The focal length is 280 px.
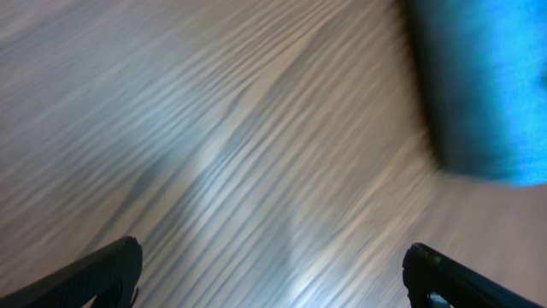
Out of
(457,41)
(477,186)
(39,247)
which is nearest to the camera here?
(39,247)

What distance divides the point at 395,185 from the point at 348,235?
0.060 m

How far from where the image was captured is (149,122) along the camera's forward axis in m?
0.161

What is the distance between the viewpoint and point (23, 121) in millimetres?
139

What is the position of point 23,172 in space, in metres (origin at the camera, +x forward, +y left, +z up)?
(0.138, 0.126, -0.009)

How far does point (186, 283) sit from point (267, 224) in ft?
0.194

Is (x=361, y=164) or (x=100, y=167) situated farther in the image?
(x=361, y=164)

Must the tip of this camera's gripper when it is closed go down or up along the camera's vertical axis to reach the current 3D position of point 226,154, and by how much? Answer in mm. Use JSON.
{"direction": "up", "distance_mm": 34}

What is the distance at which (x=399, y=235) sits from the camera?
22.4 cm

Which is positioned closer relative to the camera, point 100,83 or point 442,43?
point 100,83

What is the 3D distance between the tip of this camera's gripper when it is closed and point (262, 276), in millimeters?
96

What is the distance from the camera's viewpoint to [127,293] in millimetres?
88

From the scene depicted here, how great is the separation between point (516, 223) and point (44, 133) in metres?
0.401

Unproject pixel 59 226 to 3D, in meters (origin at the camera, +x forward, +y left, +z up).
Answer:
(0.142, 0.111, -0.037)

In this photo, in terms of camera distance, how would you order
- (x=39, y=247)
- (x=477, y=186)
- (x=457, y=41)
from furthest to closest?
(x=477, y=186) → (x=457, y=41) → (x=39, y=247)

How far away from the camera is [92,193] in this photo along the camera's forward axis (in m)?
0.148

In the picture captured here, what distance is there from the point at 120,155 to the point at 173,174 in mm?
30

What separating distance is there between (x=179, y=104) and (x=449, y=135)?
20.8 centimetres

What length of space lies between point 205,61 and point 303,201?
114mm

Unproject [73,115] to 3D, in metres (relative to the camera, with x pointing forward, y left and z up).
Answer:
(0.147, 0.108, 0.021)

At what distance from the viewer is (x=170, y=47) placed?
168 mm

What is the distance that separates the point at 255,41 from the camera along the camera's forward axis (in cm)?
18.9

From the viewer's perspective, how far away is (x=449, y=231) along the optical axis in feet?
0.807

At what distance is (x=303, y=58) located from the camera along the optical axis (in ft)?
0.665

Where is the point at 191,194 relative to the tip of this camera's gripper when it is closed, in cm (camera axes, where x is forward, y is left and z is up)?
(7.2, 4.9, 1.0)

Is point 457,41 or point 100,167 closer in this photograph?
point 100,167

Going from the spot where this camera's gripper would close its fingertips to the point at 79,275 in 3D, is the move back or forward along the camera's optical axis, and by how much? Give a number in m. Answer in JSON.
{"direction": "back", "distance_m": 0.029}
